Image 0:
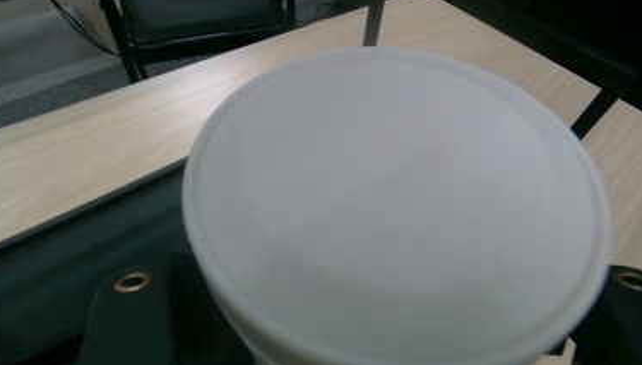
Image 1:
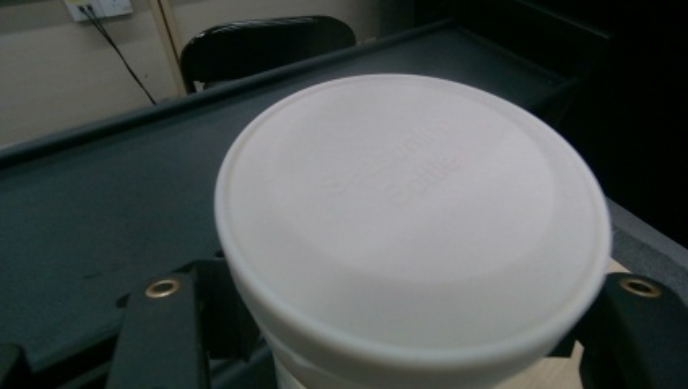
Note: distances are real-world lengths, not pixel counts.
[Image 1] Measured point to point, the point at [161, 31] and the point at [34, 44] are forty-two centimetres apart.
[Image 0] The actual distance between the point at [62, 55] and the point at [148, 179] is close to one hundred fifty-four centimetres.
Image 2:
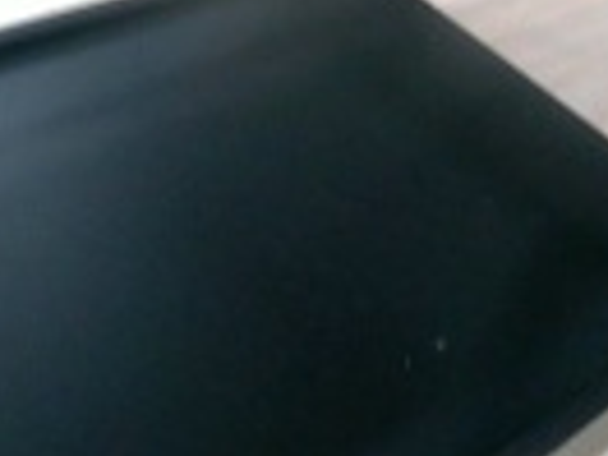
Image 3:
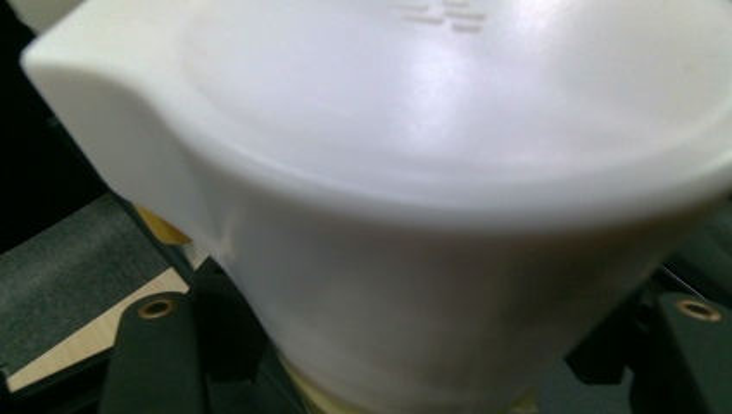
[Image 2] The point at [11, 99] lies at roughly twenty-eight centimetres from the camera.
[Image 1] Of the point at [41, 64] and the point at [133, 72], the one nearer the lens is the point at [41, 64].
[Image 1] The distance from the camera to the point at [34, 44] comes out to one hundred twenty-five centimetres.
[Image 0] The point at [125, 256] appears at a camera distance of twenty-six centimetres.
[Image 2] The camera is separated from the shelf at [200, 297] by twenty-four centimetres.
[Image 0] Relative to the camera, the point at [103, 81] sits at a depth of one hundred thirty-eight centimetres.
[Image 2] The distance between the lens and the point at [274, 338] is twenty-four centimetres.
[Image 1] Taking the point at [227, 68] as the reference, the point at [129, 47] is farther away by fifty-three centimetres.
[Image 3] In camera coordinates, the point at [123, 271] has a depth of one hundred twenty-five centimetres.
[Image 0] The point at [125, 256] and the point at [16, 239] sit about eight centimetres from each other.
